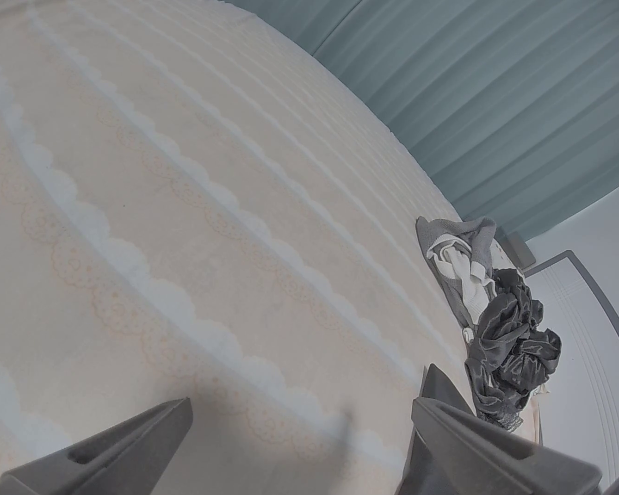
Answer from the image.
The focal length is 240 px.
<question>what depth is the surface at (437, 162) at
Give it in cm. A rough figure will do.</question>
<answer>Approximately 129 cm</answer>
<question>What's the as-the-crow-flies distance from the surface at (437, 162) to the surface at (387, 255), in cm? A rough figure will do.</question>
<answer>Approximately 131 cm</answer>
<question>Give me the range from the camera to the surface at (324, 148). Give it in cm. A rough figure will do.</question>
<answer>Approximately 32 cm</answer>
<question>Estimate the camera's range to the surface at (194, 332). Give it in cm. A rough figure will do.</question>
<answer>Approximately 9 cm</answer>
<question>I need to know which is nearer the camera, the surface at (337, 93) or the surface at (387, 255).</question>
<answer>The surface at (387, 255)</answer>
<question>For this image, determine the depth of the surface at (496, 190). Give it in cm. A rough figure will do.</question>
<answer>Approximately 123 cm</answer>
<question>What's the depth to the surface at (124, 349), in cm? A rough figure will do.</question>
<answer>Approximately 7 cm</answer>
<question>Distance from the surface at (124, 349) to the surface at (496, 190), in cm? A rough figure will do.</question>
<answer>Approximately 170 cm</answer>
